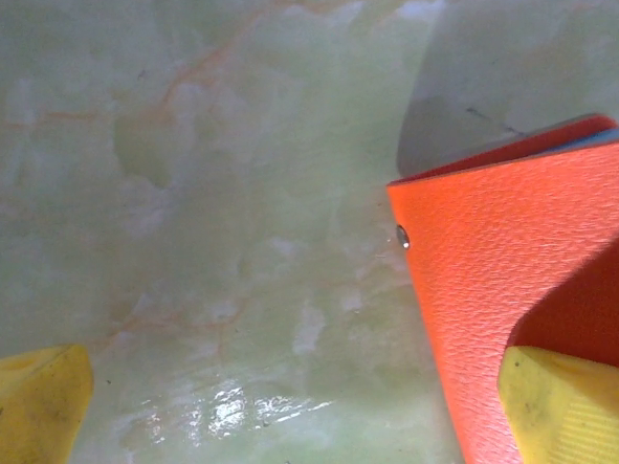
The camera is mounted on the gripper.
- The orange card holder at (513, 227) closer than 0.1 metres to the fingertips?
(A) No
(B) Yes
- (B)
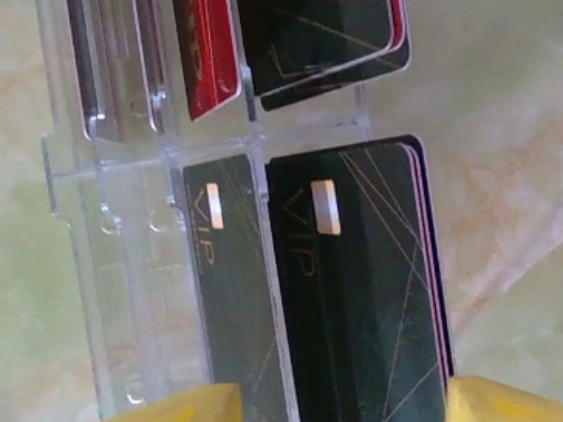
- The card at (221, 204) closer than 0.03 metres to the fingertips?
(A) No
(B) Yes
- (A)
